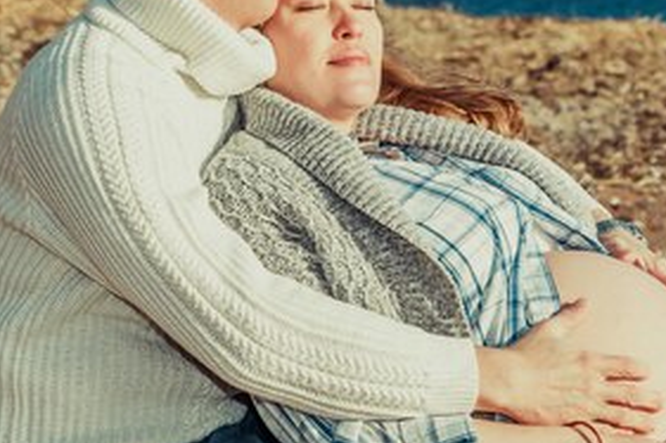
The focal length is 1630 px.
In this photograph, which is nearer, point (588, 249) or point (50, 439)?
point (50, 439)

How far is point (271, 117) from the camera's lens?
3.06m

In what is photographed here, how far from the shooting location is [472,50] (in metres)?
19.8

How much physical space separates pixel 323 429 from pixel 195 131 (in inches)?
22.4

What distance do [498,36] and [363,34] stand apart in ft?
62.2

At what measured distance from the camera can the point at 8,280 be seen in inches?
112

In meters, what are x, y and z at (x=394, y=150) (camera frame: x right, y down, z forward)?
(0.13, -0.15, 3.42)

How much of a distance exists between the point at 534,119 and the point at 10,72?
4355 millimetres

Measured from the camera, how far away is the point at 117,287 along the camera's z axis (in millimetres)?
2707

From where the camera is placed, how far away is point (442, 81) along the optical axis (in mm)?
3807

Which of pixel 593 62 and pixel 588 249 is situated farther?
pixel 593 62

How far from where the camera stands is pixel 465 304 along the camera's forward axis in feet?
9.69

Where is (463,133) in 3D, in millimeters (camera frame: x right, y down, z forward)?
(280, -188, 3496)

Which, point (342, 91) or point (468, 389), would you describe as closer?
point (468, 389)

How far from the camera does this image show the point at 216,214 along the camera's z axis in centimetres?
284

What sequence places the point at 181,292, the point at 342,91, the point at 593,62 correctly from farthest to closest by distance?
the point at 593,62 > the point at 342,91 > the point at 181,292

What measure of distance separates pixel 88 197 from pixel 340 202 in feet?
1.62

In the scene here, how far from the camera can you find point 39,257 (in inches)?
110

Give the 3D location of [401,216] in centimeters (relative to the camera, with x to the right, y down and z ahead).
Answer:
(12, -1, 287)

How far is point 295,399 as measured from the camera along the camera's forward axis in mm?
2669

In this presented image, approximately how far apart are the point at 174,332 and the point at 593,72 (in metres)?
16.2

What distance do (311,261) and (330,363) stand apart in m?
0.25

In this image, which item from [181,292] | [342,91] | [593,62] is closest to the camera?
[181,292]
